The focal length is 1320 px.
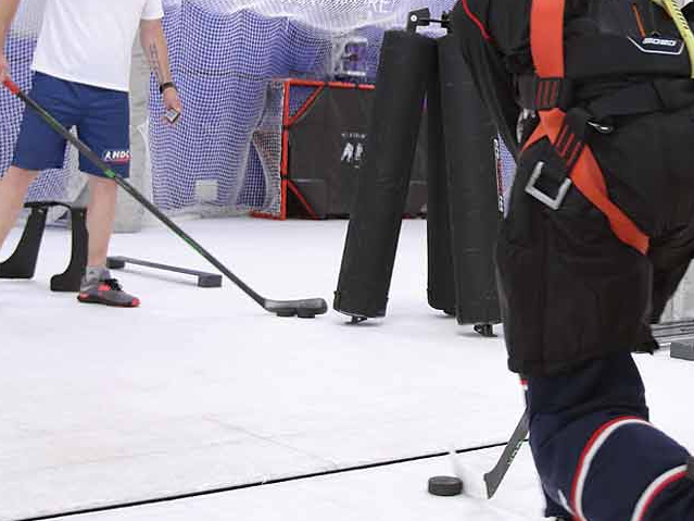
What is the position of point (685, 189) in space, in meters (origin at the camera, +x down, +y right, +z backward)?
(-0.09, 0.45, -1.72)

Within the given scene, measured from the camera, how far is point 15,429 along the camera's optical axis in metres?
3.32

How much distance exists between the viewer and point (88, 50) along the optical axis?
5.51m

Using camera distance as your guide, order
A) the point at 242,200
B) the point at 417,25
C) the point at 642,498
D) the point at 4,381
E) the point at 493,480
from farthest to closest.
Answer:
the point at 242,200 > the point at 417,25 > the point at 4,381 > the point at 493,480 > the point at 642,498

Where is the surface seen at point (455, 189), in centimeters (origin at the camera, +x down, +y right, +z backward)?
(-27, 41, -495)

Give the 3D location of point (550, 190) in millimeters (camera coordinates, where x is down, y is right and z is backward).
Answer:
(-92, 268, -1720)

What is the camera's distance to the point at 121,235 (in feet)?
32.3

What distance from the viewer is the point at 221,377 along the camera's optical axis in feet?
13.3

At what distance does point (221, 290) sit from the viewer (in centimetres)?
641

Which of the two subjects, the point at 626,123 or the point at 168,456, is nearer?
the point at 626,123

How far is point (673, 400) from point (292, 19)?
9.53 metres

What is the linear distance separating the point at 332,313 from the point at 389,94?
1.14m

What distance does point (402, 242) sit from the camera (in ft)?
32.6

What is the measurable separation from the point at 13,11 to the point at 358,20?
310 inches

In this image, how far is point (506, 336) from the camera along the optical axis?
172 centimetres

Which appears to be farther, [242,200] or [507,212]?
[242,200]

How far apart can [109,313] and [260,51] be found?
7.55m

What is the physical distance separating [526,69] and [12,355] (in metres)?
2.91

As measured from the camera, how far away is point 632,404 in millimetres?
1744

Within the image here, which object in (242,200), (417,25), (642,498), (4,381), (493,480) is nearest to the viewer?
(642,498)

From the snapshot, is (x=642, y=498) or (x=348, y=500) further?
(x=348, y=500)

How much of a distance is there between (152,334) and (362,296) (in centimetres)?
79

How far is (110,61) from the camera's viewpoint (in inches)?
219
